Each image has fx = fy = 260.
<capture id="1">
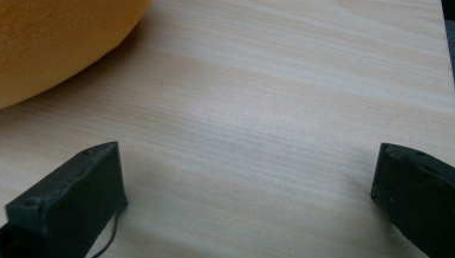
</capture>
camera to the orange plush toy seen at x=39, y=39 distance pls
3.3 inches
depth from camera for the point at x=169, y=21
5.6 inches
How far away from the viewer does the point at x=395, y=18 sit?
5.7 inches
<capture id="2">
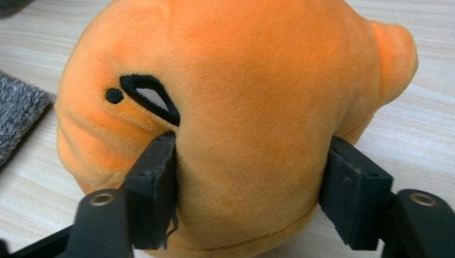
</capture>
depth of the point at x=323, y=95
2.8 inches
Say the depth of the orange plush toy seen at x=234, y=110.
2.6 inches
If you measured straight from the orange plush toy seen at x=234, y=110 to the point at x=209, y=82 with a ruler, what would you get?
0.4 inches
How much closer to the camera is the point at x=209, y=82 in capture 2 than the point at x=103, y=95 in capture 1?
2.1 inches
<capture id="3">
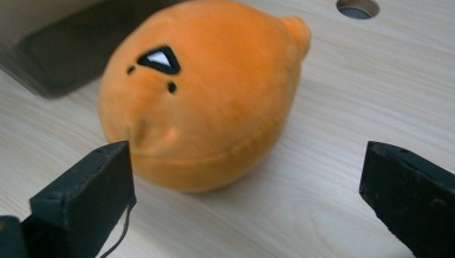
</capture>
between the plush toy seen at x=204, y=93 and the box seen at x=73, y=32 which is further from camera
The box
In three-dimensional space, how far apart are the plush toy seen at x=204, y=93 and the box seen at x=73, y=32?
6.5 inches
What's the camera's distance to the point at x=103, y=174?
2.8 inches
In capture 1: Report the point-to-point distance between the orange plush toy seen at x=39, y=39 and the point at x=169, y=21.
2.8 inches
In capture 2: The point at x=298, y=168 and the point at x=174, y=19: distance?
2.1 inches
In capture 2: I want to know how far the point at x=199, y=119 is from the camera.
2.7 inches
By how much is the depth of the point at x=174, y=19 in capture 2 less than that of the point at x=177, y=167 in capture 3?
2.8 inches
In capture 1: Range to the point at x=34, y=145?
4.1 inches
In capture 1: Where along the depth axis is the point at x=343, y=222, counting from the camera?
3.6 inches
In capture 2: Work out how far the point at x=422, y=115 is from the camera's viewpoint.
5.9 inches
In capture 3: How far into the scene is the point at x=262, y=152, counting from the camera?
5.9 inches
